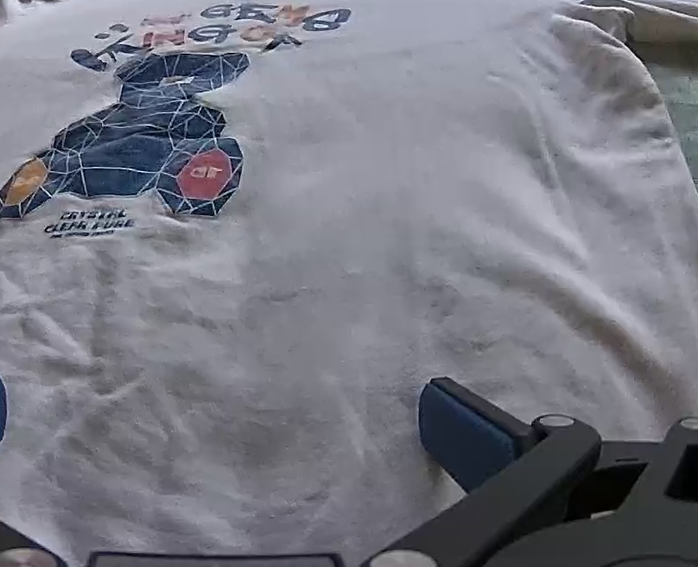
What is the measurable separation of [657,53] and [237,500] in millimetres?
270

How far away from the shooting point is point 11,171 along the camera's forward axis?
0.798 ft

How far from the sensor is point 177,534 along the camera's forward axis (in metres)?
0.14

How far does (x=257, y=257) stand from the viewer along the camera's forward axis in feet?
0.66

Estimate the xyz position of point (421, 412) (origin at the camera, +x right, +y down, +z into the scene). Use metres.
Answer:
(0.017, 0.029, 0.141)

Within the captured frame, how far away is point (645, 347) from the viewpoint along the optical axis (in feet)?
0.55

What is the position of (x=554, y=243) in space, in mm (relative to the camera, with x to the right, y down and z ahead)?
(65, -12, 196)

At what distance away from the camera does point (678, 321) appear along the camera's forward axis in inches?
6.74

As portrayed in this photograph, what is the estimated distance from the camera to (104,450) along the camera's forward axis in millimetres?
158

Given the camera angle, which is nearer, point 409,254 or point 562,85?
point 409,254

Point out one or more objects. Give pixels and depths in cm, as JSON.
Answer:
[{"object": "white T-shirt", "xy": [325, 191], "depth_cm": 21.8}]

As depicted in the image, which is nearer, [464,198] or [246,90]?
[464,198]

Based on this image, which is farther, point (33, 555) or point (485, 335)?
point (485, 335)

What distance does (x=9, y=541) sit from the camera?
0.197ft

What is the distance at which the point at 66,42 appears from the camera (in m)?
0.33

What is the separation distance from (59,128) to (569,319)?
22.7 cm

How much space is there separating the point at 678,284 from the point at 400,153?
0.11 metres
